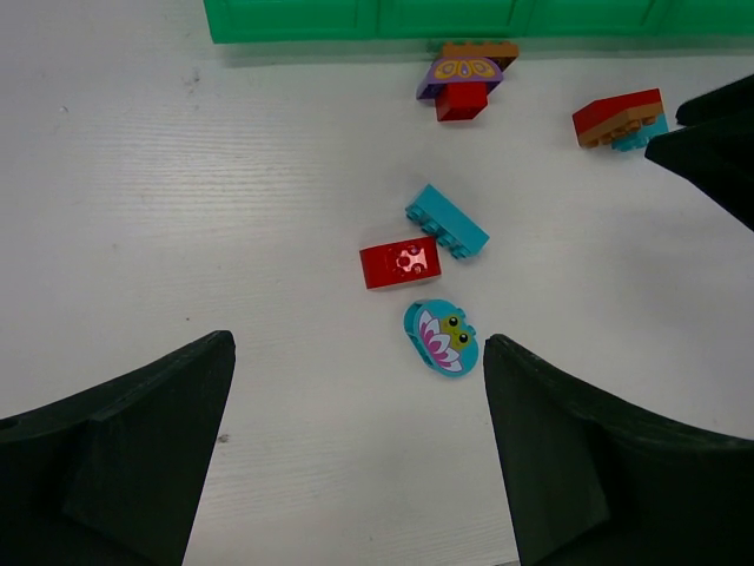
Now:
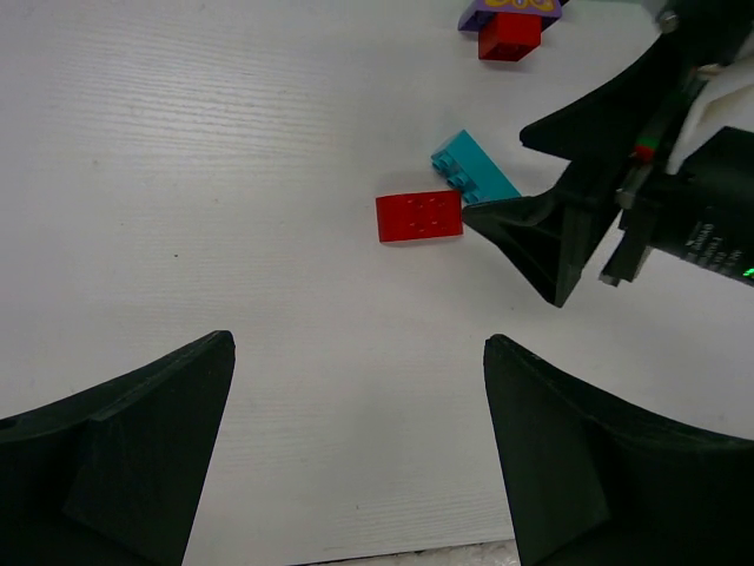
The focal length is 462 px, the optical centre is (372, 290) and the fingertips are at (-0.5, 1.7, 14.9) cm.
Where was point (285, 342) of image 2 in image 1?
[291, 387]
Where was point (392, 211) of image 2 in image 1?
[375, 260]
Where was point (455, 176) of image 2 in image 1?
[427, 224]
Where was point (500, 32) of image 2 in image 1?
[451, 99]
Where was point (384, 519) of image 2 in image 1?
[398, 549]
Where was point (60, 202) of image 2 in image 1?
[85, 282]
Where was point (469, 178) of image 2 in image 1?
[439, 225]
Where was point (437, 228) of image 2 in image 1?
[417, 271]
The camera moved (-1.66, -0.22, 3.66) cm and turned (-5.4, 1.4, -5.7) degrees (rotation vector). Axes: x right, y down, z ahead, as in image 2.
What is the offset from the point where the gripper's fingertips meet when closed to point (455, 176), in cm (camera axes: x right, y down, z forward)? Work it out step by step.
Same point in image 1: (427, 224)
Lens distortion: small
With the camera's turn undone = (427, 224) rotated by (5.4, -1.4, 5.7) degrees = (425, 185)
Parallax in x = 425 - 455 = -30 px
Pixels from centre = 425 - 372 = 53 px
Depth = (focal length × move right - pixels from centre × move ahead) / parallax = (462 × (-1.66) - 53 × 3.66) / (-30) = (-766.92 - 193.98) / (-30) = -960.9 / (-30) = 32.0 cm
Right of the camera = (x - centre x) × depth / focal length = (455 - 372) × 32.0 / 462 = 5.7 cm
Down from the camera = (y - centre y) × depth / focal length = (176 - 290) × 32.0 / 462 = -7.9 cm
Offset = (right, down, depth) - fingertips = (5.7, -7.9, 32.0) - (-0.5, 1.7, 14.9) = (6.2, -9.6, 17.1) cm
Would closing now pinch that exact spot? no
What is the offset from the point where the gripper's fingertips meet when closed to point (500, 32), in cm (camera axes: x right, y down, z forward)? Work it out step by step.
Same point in image 1: (451, 99)
Lens distortion: small
With the camera's turn undone = (451, 99) rotated by (5.4, -1.4, 5.7) degrees = (464, 56)
Parallax in x = 464 - 500 = -36 px
Pixels from centre = 464 - 372 = 92 px
Depth = (focal length × move right - pixels from centre × move ahead) / parallax = (462 × (-1.66) - 92 × 3.66) / (-36) = (-766.92 - 336.72) / (-36) = -1103.64 / (-36) = 30.7 cm
Right of the camera ≈ 8.6 cm
Down from the camera ≈ -17.4 cm
Offset = (right, down, depth) - fingertips = (8.6, -17.4, 30.7) - (-0.5, 1.7, 14.9) = (9.1, -19.1, 15.8) cm
Would closing now pinch that exact spot? no
